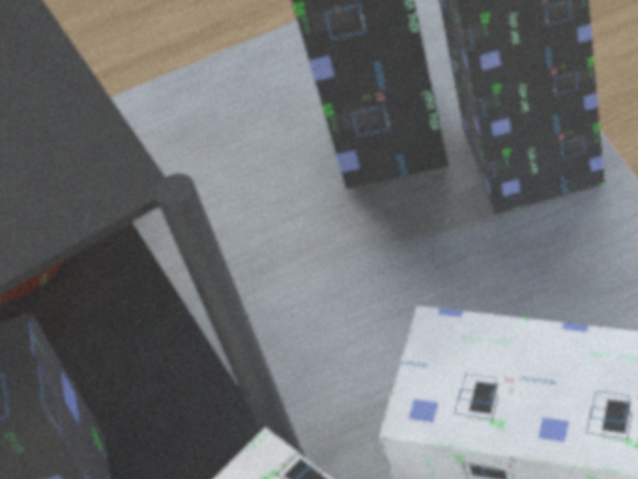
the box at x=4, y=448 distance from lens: 26.4 inches
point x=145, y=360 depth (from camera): 32.4 inches
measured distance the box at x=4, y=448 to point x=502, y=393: 9.3 inches
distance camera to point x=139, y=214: 22.8 inches
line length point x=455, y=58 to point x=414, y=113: 1.8 inches
